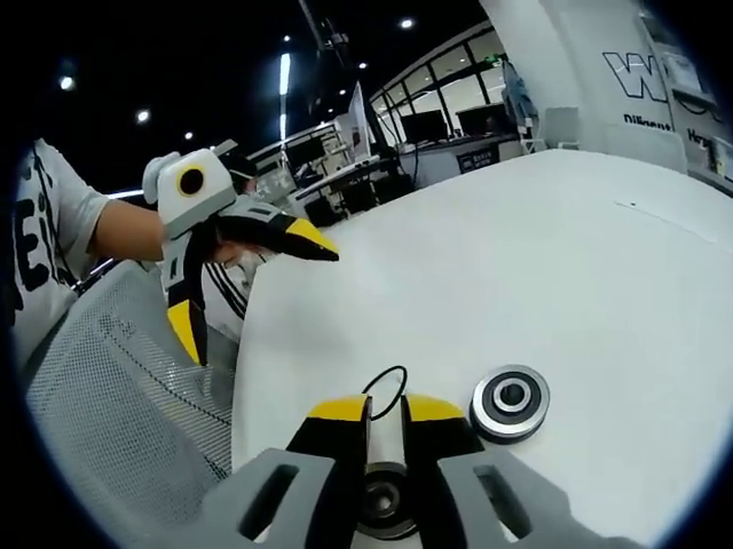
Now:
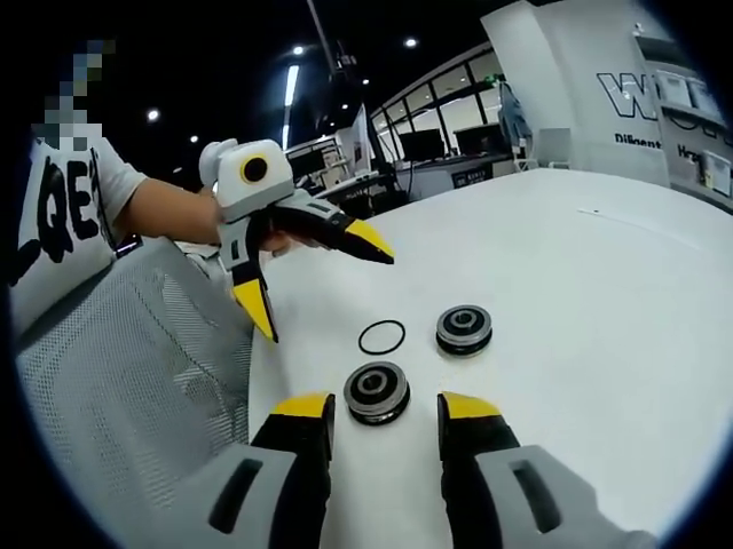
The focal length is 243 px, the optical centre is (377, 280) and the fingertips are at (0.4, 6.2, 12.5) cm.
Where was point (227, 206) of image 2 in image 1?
[168, 222]
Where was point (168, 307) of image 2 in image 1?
[141, 337]
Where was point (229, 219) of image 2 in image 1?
[173, 235]
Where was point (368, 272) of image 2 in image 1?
[363, 272]
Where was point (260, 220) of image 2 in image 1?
[206, 231]
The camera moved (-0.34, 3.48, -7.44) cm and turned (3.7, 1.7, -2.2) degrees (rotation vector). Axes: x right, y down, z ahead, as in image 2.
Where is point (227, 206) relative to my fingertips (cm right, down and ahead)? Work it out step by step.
In image 1: (168, 222)
Lens distortion: too large to triangulate
Depth by eye ≈ 17.8 cm
Right of the camera ≈ -13.2 cm
Down from the camera ≈ -6.6 cm
From the fingertips = (right, down, depth) − fingertips = (-13.2, -6.6, 17.8) − (0.4, 6.2, 12.5) = (-13.6, -12.8, 5.3) cm
Would the fingertips close on that exact spot? no
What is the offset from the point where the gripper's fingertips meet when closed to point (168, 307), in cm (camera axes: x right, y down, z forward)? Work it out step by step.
In image 1: (141, 337)
Lens distortion: too large to triangulate
Depth by eye ≈ 18.9 cm
Right of the camera ≈ -22.4 cm
Down from the camera ≈ 2.8 cm
From the fingertips = (right, down, depth) − fingertips = (-22.4, 2.8, 18.9) − (0.4, 6.2, 12.5) = (-22.8, -3.4, 6.4) cm
Would the fingertips close on that exact spot? no
